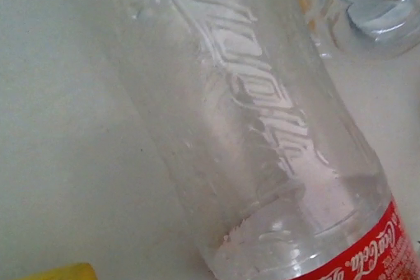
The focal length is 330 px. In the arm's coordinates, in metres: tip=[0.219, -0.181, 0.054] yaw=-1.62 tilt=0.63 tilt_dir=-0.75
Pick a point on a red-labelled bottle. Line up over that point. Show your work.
Red-labelled bottle: at (269, 175)
Going straight down, the gripper lands at: (258, 278)
Offset right in the image ≈ -0.001 m
Offset up in the image ≈ 0.030 m
Image right, in the arm's axes = (cos(yaw), sin(yaw)) = (cos(-1.62), sin(-1.62)) = (-0.049, -0.999)
Image up, in the arm's axes = (-sin(yaw), cos(yaw)) = (0.999, -0.049)
Move = offset right × image right + offset up × image up = -0.001 × (-0.049, -0.999) + 0.030 × (0.999, -0.049) = (0.030, 0.000) m
Goal = tip + move = (0.219, -0.181) + (0.030, 0.000) = (0.249, -0.181) m
Distance to move = √(0.030² + 0.000²) = 0.030 m
Lined up before the move (within 0.02 m)? 0.030 ≥ 0.02, so no
